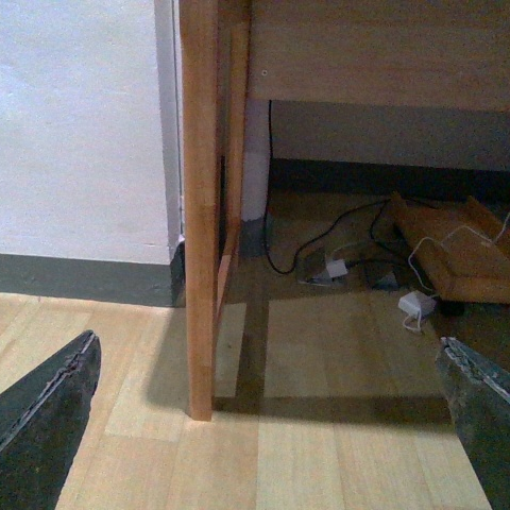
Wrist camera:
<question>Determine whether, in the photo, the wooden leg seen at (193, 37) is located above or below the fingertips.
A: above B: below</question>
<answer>A: above</answer>
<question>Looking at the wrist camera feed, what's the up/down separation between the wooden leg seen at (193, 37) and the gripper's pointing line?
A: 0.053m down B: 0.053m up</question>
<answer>B: 0.053m up</answer>
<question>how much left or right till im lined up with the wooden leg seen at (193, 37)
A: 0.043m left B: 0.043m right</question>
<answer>A: 0.043m left</answer>
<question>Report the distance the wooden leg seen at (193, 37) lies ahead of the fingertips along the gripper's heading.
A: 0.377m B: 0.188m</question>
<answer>A: 0.377m</answer>
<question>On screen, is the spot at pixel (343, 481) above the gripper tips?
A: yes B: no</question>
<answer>B: no</answer>
